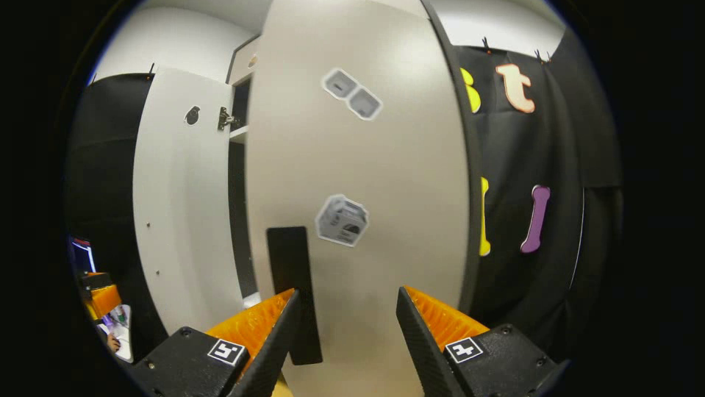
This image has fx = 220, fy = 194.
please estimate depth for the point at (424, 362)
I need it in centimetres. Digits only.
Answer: 7.1
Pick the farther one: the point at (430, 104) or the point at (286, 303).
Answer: point at (430, 104)
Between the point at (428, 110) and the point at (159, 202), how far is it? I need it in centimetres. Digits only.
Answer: 46.3
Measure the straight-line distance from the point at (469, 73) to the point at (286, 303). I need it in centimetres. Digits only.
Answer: 104.8
